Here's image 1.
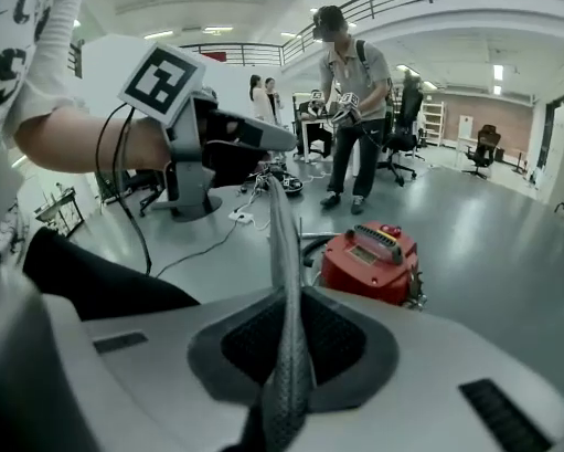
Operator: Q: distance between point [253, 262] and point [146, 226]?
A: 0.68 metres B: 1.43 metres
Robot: B
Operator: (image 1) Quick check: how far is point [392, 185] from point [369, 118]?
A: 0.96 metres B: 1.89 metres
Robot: A
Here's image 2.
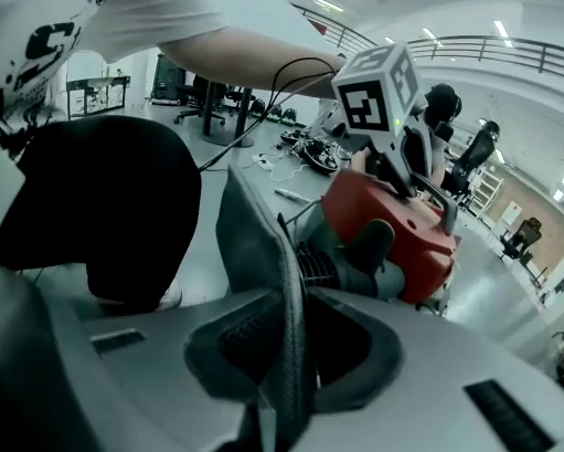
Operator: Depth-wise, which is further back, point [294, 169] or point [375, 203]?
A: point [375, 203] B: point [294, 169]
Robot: B
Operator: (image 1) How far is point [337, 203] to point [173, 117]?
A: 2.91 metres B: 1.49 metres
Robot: B
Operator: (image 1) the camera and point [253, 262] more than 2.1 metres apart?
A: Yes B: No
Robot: B
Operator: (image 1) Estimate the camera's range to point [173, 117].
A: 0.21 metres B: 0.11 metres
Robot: B
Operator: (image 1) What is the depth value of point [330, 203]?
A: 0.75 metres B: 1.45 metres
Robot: B
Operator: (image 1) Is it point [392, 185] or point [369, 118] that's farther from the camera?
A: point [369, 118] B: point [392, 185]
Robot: B
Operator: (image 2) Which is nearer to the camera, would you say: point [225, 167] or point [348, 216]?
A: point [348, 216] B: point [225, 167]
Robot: A
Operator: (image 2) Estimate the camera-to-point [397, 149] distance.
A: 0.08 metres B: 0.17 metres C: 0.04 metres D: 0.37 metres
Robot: B
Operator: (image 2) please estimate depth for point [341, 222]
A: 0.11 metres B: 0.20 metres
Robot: B
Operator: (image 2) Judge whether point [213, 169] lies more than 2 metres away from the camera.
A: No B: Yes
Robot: A
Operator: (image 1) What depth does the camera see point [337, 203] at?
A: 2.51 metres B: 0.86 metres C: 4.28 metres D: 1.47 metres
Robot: D
